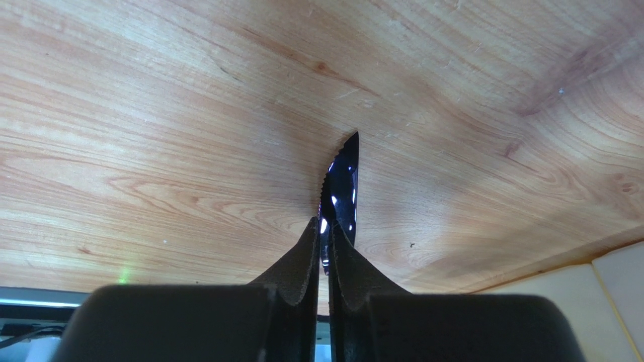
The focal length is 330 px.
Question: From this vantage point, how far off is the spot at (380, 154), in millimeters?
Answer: It's 115 mm away.

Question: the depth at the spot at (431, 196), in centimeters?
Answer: Estimated at 14.2 cm.

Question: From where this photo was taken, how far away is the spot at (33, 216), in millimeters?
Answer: 141 mm or so.

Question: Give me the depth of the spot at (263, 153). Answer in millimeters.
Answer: Somewhere near 112 mm.

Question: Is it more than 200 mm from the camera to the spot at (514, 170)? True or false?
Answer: false

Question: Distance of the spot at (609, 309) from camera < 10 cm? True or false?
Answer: false

